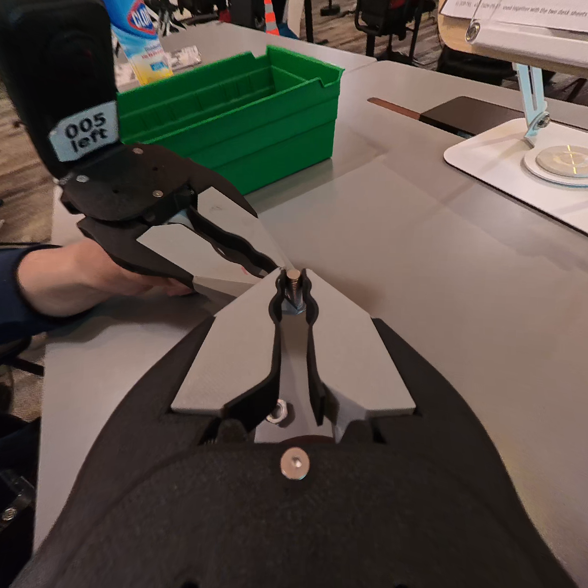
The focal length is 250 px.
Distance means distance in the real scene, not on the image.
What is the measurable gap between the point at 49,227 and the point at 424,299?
2.49m

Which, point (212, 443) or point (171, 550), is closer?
point (171, 550)

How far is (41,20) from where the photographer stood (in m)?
0.09

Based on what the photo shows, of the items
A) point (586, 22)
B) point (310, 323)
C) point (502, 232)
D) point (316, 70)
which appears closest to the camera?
point (310, 323)

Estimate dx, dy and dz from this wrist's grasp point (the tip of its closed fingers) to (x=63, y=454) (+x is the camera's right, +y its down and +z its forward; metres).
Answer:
(-0.176, 0.137, 0.036)

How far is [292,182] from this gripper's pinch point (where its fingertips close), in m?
0.25

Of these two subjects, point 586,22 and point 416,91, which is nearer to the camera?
point 586,22

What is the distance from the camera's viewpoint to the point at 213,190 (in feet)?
0.56

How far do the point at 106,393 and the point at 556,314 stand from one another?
37.7cm

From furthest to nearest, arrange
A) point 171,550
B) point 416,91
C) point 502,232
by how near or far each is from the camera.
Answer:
point 416,91, point 502,232, point 171,550

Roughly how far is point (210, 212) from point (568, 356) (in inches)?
10.77

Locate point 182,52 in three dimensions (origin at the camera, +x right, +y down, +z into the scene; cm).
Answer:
(-41.9, -90.9, 92.8)

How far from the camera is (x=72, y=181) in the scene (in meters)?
0.15

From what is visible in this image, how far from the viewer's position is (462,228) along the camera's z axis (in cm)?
26.2

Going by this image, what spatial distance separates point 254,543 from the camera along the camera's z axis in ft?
0.13

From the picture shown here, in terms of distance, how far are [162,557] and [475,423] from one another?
69 millimetres

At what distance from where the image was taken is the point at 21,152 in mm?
2690

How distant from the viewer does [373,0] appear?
78.95 inches

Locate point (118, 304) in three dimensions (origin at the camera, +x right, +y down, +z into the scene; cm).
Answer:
(-19.3, 1.1, 27.1)

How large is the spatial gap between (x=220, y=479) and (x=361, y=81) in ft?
2.32

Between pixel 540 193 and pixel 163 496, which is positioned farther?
pixel 540 193

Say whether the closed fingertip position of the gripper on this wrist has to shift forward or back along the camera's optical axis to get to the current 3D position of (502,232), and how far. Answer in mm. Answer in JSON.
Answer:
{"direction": "forward", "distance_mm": 99}

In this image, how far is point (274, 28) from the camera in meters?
2.55

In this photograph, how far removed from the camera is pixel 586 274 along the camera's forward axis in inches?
8.38

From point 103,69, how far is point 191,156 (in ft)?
0.52

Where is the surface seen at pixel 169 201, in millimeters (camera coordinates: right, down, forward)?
(-81, -60, 161)

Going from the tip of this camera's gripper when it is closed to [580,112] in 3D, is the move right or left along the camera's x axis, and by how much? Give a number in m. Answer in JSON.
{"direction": "right", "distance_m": 0.412}
